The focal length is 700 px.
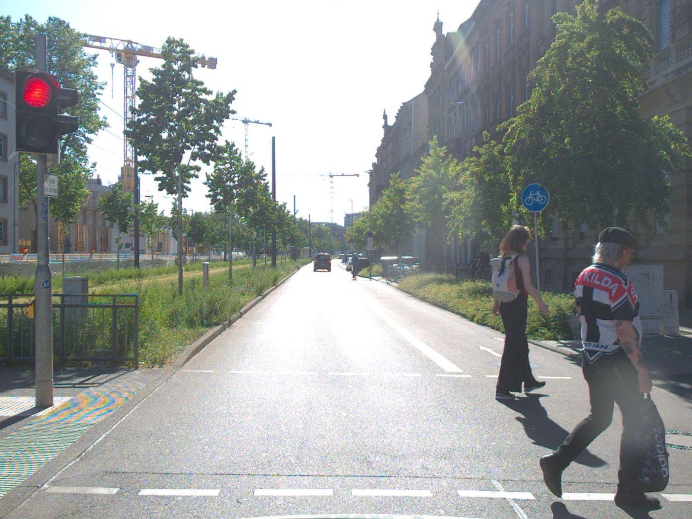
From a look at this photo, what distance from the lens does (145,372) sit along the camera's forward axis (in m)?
9.04

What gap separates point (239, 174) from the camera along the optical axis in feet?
84.7

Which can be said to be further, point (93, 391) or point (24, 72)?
point (93, 391)

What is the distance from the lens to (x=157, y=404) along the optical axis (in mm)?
7266

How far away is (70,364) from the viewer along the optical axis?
9477 mm

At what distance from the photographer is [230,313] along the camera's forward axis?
51.7 feet

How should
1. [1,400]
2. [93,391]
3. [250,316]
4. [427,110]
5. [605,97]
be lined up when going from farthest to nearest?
[427,110] > [250,316] > [605,97] > [93,391] > [1,400]

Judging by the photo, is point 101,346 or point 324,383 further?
point 101,346

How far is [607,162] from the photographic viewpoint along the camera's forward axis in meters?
14.8

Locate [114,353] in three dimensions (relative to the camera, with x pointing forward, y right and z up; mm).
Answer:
(10245, -3413, -1325)

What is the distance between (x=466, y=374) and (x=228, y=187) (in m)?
17.7

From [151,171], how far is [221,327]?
4.44 meters

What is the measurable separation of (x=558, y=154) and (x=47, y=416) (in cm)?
1264

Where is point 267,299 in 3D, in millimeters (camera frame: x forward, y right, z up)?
(24967, -2826, -1376)

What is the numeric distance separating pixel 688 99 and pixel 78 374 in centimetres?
1826

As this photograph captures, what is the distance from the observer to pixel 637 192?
48.4 ft

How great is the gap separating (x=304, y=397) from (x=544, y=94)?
35.3 ft

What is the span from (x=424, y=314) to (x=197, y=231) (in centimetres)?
5832

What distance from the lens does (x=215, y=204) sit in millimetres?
26416

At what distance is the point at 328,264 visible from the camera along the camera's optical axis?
73.9 meters

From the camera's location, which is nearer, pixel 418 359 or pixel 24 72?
pixel 24 72

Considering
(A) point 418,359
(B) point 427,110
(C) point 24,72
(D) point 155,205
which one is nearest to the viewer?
(C) point 24,72

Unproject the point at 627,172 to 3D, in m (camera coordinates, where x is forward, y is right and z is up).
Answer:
(14.77, 5.91, 1.74)
